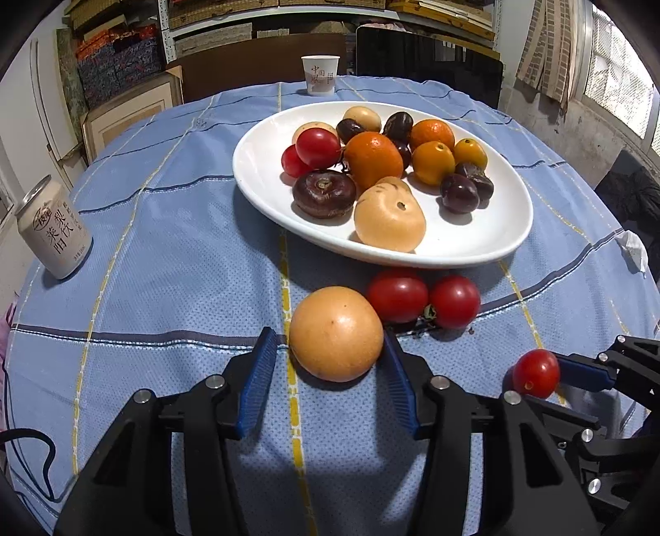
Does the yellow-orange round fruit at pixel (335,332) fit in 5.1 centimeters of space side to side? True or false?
True
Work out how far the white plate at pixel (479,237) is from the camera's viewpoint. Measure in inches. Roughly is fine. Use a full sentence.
The distance between the lens and the white plate at pixel (479,237) is 6 inches.
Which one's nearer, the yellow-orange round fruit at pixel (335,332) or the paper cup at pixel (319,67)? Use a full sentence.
When the yellow-orange round fruit at pixel (335,332) and the paper cup at pixel (319,67) are compared by distance to the camera, the closer is the yellow-orange round fruit.
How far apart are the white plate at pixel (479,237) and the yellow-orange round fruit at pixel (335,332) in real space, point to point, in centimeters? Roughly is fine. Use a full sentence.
The direct distance between the white plate at pixel (479,237) and the yellow-orange round fruit at pixel (335,332) works out to 13 centimeters.
